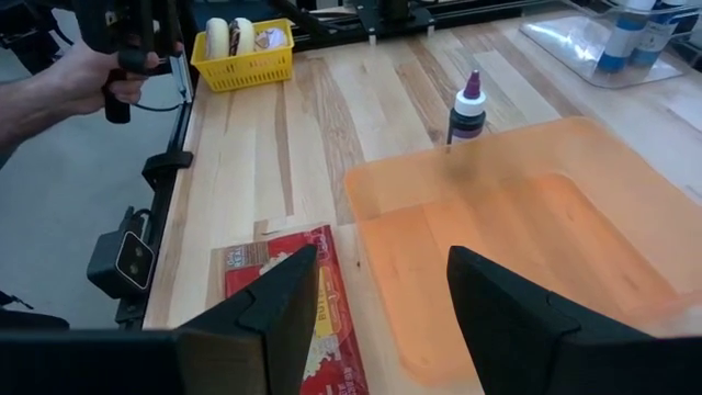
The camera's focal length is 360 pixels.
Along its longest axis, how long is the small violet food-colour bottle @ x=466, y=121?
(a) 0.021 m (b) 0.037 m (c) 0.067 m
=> (c) 0.067 m
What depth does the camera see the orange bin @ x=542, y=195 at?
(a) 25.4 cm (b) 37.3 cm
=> (b) 37.3 cm
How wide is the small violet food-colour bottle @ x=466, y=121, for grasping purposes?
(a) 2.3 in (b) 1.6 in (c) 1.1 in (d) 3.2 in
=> (c) 1.1 in
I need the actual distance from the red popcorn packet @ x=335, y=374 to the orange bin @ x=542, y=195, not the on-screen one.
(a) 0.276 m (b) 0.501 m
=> (a) 0.276 m
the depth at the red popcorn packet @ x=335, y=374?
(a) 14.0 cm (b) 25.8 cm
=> (b) 25.8 cm
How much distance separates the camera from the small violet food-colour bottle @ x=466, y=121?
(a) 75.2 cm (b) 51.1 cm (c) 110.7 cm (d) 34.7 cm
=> (d) 34.7 cm
